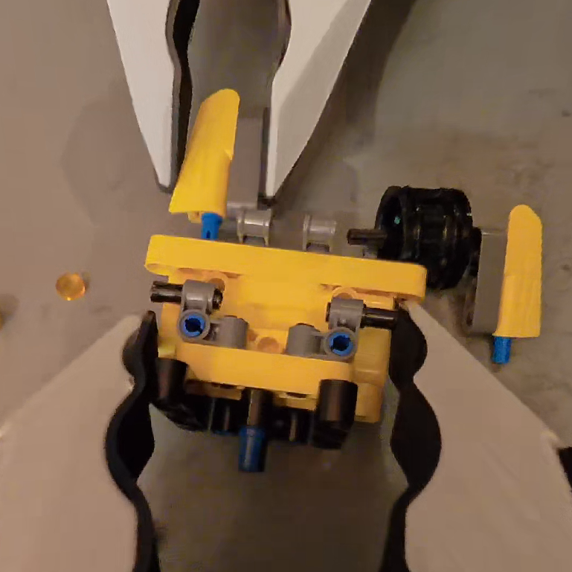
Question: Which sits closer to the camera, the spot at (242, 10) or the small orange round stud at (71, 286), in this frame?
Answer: the small orange round stud at (71, 286)

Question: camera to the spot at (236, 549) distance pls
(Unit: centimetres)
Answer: 14.8 centimetres

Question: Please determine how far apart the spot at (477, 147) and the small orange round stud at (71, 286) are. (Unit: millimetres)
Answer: 153 millimetres

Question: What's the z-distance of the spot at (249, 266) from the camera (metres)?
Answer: 0.148 metres

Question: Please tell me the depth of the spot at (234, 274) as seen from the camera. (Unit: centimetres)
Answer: 14.8 centimetres

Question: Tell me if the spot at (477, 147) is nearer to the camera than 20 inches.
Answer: yes

